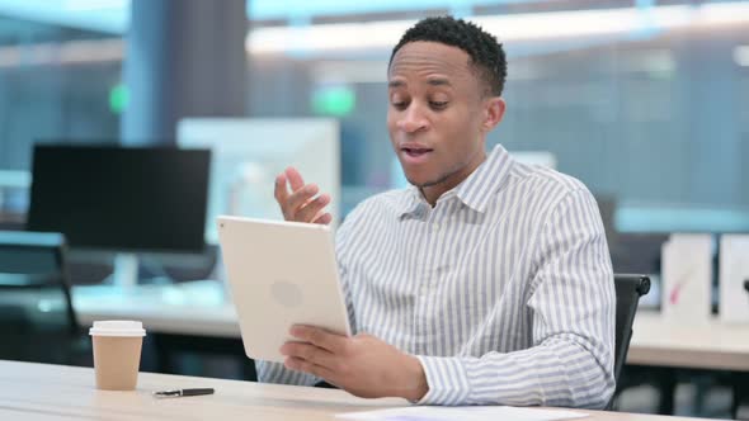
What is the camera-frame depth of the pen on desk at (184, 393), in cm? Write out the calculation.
Edge pixels: (154, 395), (214, 390)
Actual size across the view ~ 9.2 cm
Apparent size = sqrt((214 - 154)**2 + (395 - 390)**2) = 60 px
Focal length ~ 2010 px
Depth = focal length * actual size / apparent size = 2010 * 9.2 / 60 = 308.2 cm
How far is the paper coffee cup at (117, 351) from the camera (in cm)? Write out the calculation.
Edge pixels: (118, 320), (118, 390)
Actual size across the view ~ 11.1 cm
Apparent size = 390 - 320 = 70 px
Depth = focal length * actual size / apparent size = 2010 * 11.1 / 70 = 318.7 cm
